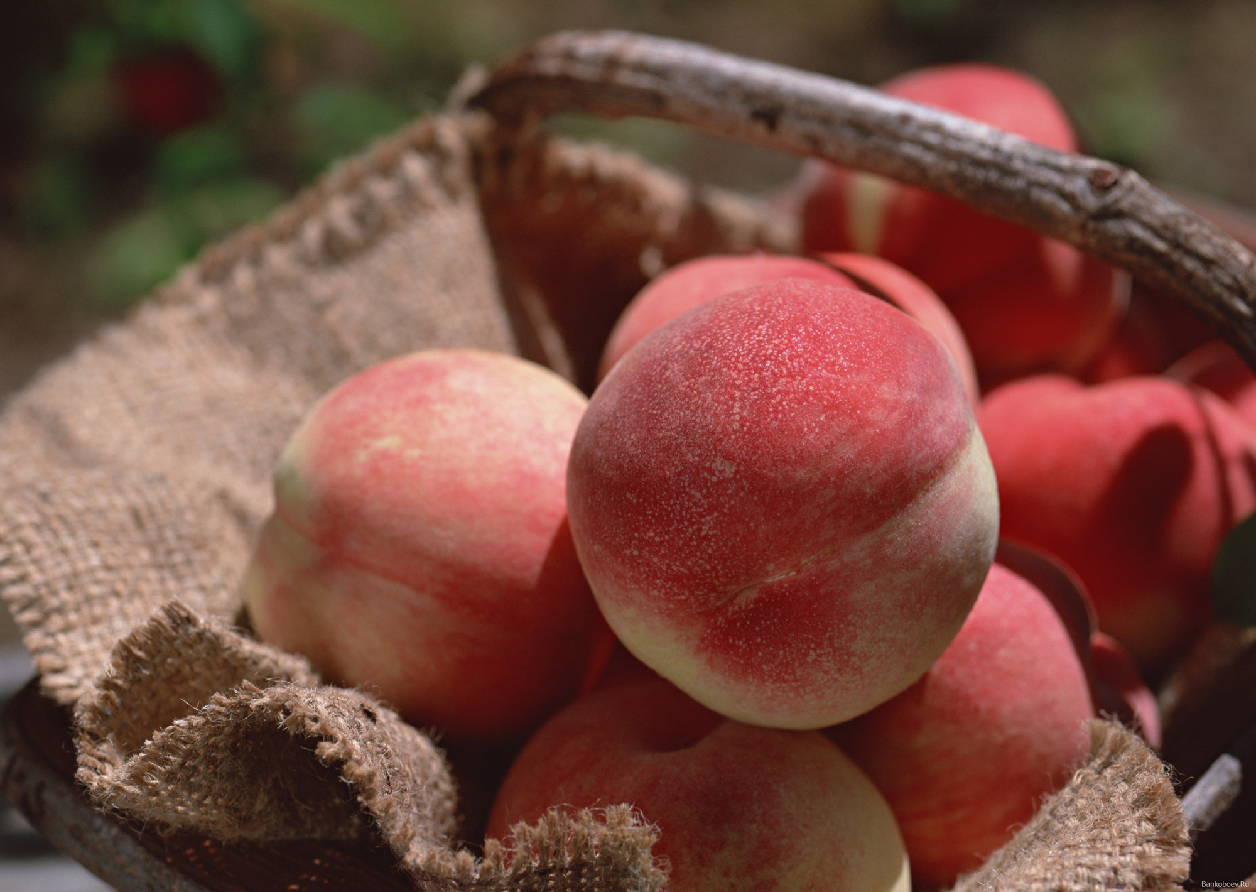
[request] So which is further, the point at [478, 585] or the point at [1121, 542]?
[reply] I'd go with the point at [1121, 542].
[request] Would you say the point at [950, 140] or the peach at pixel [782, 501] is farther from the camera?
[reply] I think the point at [950, 140].
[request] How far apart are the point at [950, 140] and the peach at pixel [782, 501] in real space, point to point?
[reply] About 3.9in.
